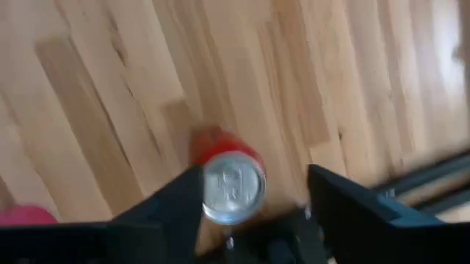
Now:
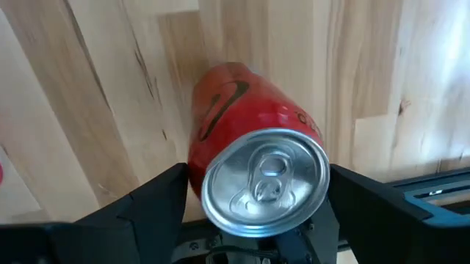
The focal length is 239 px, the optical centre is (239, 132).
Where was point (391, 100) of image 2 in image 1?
[330, 130]
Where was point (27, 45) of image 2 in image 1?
[80, 139]
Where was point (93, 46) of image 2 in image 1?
[121, 132]
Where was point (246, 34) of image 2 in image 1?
[217, 106]
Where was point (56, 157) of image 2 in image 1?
[97, 214]
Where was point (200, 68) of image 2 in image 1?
[191, 133]
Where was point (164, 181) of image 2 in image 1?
on the gripper
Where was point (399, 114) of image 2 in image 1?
[340, 138]
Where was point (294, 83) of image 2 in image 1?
[257, 132]
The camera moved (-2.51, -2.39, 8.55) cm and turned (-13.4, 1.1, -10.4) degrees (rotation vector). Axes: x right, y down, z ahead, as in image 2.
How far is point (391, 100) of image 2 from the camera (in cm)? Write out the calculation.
Match in image 1: (330, 130)
Lens distortion: small
Corrected for the turn = (330, 130) rotated by (13.4, -1.1, 10.4) degrees = (331, 90)
Disparity in x = 331 - 391 = -60 px
Pixels from centre = 331 - 239 = 92 px
Depth = (focal length * move right - pixels from centre * move ahead) / disparity = (239 * (-2.51) - 92 * 8.55) / (-60) = (-599.89 - 786.6) / (-60) = -1386.49 / (-60) = 23.1 cm
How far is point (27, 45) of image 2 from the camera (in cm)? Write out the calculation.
Match in image 1: (80, 139)
Lens distortion: small
Corrected for the turn = (80, 139) rotated by (13.4, -1.1, 10.4) degrees = (74, 51)
Disparity in x = 74 - 27 = 47 px
Pixels from centre = 74 - 239 = -165 px
Depth = (focal length * move right - pixels from centre * move ahead) / disparity = (239 * (-2.51) - (-165) * 8.55) / 47 = (-599.89 - (-1410.75)) / 47 = 810.86 / 47 = 17.3 cm
